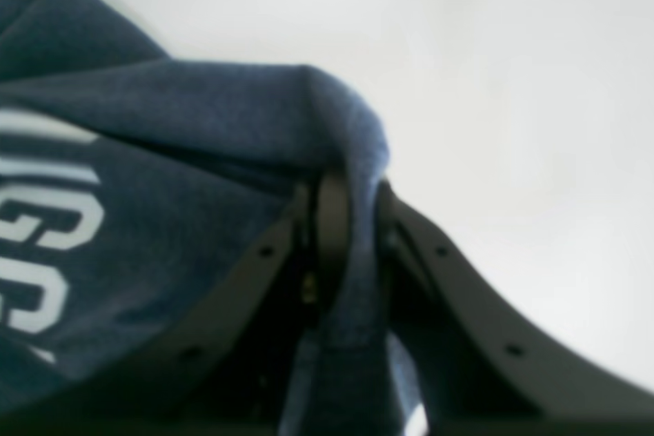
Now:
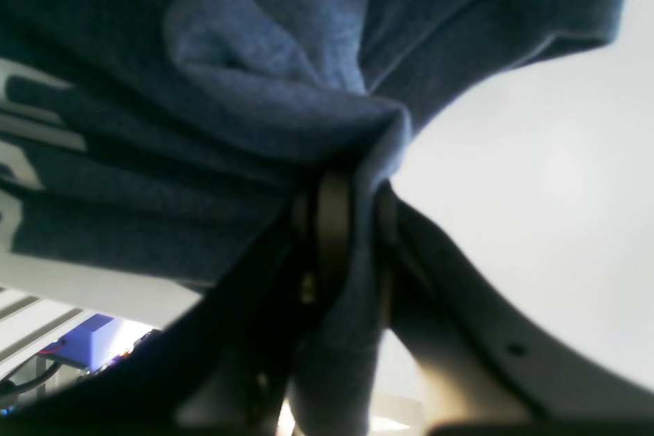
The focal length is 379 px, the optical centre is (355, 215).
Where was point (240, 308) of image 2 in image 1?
on the gripper
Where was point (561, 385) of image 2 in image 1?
on the gripper
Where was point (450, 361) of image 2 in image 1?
on the gripper
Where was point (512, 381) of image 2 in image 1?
on the gripper
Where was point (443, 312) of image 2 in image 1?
on the gripper
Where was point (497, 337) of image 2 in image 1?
on the gripper
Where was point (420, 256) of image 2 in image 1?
on the gripper
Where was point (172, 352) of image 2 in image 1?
on the gripper
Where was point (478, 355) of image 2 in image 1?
on the gripper
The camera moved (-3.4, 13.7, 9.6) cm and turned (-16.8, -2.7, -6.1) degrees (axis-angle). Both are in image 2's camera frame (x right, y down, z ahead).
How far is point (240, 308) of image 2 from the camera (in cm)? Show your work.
In image 1: it moves with the camera, so can't triangulate
Depth ~ 6.9 cm
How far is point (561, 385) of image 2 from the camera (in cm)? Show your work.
In image 1: it moves with the camera, so can't triangulate
Depth ~ 5.2 cm
